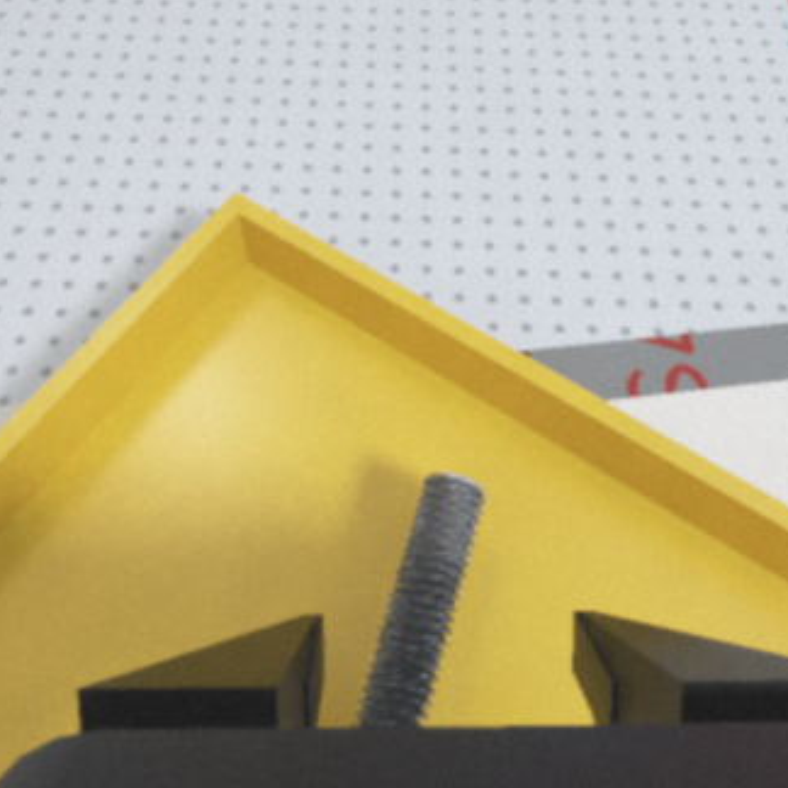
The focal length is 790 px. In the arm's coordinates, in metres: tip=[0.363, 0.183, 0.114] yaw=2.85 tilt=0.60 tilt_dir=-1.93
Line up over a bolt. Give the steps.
Bolt: pixel (421, 601)
Spot straight below the gripper: (427, 672)
Offset right in the image ≈ -0.002 m
Offset up in the image ≈ 0.011 m
Image right, in the arm's axes = (cos(yaw), sin(yaw)) = (cos(2.85), sin(2.85)) = (-0.958, 0.287)
Image up, in the arm's axes = (-sin(yaw), cos(yaw)) = (-0.287, -0.958)
Move = offset right × image right + offset up × image up = -0.002 × (-0.958, 0.287) + 0.011 × (-0.287, -0.958) = (-0.001, -0.011) m
New position = tip + move = (0.363, 0.183) + (-0.001, -0.011) = (0.362, 0.172) m
Distance to move = √((-0.001)² + (-0.011)²) = 0.011 m
Already lined up (within 0.02 m)? 0.011 < 0.02, so yes
